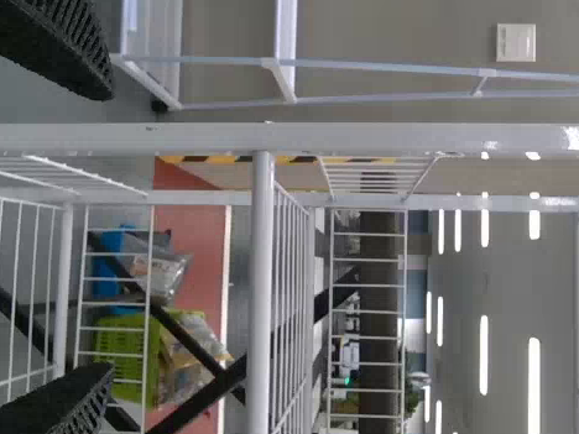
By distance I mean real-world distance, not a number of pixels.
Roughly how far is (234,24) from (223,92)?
0.784 ft

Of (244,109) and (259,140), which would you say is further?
(244,109)

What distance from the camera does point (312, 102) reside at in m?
1.549

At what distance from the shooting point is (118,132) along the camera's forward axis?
0.889 feet

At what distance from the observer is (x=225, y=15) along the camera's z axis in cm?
167.5

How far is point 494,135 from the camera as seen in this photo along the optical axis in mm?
237

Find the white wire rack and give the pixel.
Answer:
(259, 346)

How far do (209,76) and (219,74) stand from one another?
0.034m

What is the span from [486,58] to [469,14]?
15.9cm

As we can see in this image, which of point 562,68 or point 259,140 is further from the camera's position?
point 562,68

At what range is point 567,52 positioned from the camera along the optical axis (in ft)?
4.799

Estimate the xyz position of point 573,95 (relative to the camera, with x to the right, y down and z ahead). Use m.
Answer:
(0.862, -0.369, 1.434)

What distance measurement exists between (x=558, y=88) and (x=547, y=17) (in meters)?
0.233

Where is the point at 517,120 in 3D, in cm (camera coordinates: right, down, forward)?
(70.1, -29.7, 146.2)

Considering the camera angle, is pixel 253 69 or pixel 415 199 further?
pixel 253 69

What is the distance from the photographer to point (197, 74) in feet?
5.472

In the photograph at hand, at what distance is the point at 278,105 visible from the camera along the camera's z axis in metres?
1.606

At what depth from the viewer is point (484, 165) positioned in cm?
164.0
